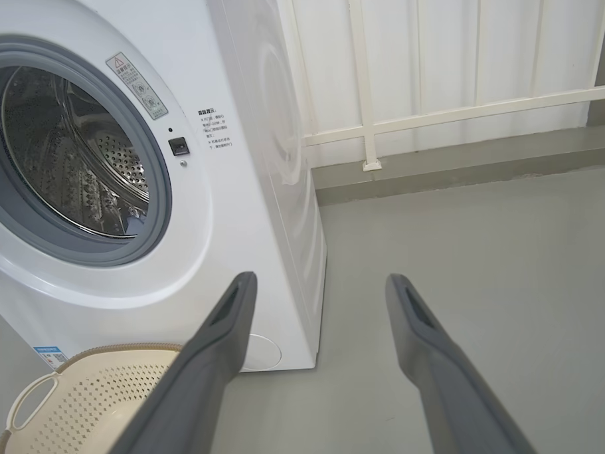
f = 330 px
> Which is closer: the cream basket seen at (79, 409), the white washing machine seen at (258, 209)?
The white washing machine.
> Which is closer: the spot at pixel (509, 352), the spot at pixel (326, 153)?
The spot at pixel (509, 352).
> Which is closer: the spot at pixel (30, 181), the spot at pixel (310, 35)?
The spot at pixel (30, 181).
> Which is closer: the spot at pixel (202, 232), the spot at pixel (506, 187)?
The spot at pixel (202, 232).
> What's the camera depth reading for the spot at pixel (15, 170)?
52.3 centimeters.
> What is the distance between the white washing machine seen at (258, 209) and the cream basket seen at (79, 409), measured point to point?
51.6 centimeters.
